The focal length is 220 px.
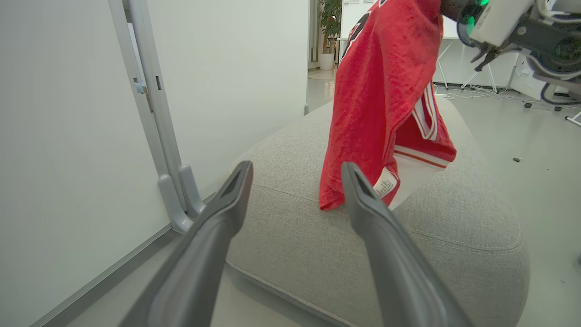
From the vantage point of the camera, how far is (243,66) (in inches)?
31.30

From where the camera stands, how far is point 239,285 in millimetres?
552

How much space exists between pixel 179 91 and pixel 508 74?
117.83 inches

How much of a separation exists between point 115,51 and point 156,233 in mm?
468

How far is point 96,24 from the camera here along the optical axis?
407 mm

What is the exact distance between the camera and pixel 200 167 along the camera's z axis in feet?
2.334

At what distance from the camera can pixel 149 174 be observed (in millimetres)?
566

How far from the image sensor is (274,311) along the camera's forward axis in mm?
494

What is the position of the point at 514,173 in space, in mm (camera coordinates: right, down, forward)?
(1061, 81, 1011)

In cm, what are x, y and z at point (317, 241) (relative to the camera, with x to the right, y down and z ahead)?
(4.1, 13.3, 34.4)

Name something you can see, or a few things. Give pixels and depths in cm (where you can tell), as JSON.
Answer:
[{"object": "grey metal post", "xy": [146, 114], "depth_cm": 53.6}, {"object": "jersey", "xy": [381, 90]}, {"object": "seat", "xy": [454, 226], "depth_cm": 29.1}]

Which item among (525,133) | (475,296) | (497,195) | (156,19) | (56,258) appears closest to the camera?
(475,296)

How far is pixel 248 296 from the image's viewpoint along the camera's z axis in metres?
0.529

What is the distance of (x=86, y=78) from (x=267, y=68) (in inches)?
25.08

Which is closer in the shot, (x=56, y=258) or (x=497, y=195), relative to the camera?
(x=497, y=195)

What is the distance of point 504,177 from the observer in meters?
0.981

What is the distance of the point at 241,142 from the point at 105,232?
0.502 m

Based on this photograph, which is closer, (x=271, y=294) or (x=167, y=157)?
(x=271, y=294)
